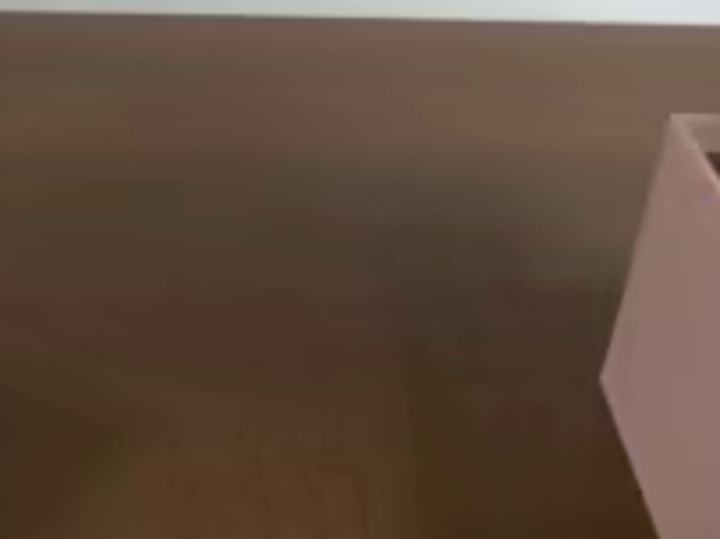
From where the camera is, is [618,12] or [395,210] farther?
[618,12]

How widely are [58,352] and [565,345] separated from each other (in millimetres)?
175

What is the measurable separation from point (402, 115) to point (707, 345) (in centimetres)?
26.8

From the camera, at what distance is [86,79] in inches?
21.48

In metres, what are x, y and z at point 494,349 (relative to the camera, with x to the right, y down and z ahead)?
(0.047, 0.027, 0.408)

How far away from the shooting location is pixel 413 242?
0.458m

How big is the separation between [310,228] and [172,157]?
7.6cm

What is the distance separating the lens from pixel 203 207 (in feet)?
1.526

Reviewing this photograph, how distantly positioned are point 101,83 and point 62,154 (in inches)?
2.67

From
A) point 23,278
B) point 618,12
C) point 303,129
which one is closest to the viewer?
point 23,278

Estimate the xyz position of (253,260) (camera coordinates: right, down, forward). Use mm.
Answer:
(-40, -4, 438)

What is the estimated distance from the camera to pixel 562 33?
0.647 m

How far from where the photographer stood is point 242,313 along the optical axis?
411 millimetres

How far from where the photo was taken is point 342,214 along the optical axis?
470 mm

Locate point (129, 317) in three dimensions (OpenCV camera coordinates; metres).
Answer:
(-0.080, 0.016, 0.403)

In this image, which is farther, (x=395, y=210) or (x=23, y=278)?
(x=395, y=210)

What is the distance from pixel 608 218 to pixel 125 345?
0.213 m

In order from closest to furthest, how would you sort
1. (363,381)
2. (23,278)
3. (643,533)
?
1. (643,533)
2. (363,381)
3. (23,278)

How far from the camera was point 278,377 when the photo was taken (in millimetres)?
385

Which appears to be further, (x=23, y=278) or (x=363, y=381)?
(x=23, y=278)

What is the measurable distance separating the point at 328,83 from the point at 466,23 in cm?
11.8

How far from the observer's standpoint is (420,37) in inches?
24.54

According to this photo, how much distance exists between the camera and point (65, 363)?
381mm
